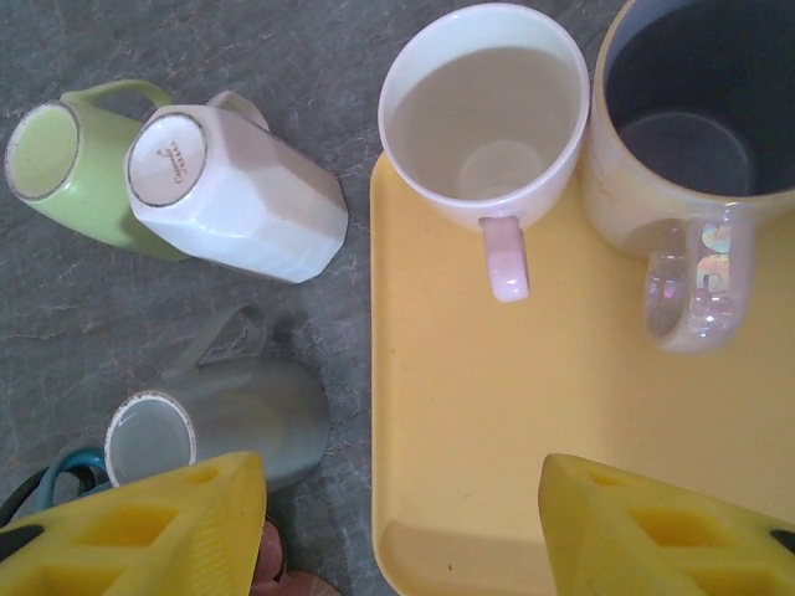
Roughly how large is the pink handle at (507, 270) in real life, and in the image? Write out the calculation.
Actual span ~ 3.4 cm
Endpoints: (500, 217), (512, 301)
Span in the image = sqrt((512 - 500)**2 + (301 - 217)**2) = 85 px
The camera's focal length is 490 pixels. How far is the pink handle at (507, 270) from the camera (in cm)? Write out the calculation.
Depth = focal length * actual span / span in the image = 490 * 3.4 / 85 = 19.6 cm
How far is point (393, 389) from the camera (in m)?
0.287
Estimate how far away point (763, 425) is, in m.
0.230
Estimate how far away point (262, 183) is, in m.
0.233
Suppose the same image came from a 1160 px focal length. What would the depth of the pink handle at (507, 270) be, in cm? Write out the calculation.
Depth = focal length * actual span / span in the image = 1160 * 3.4 / 85 = 46.4 cm
